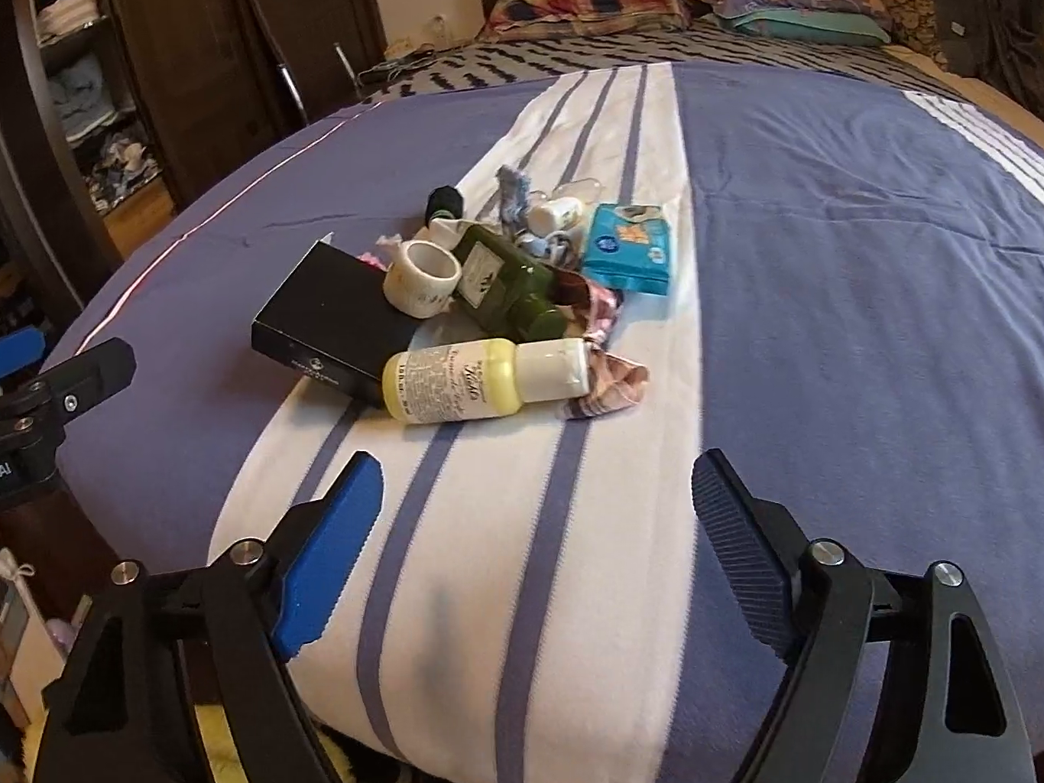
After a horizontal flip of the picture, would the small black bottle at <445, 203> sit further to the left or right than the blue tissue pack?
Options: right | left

right

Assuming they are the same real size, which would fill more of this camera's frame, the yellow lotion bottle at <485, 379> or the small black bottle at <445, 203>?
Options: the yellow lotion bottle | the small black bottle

the yellow lotion bottle

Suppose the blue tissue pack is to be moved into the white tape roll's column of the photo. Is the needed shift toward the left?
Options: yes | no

yes

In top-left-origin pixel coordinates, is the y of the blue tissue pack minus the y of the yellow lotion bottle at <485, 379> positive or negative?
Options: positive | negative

negative

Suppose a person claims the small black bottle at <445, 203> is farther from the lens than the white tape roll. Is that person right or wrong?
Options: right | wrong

right

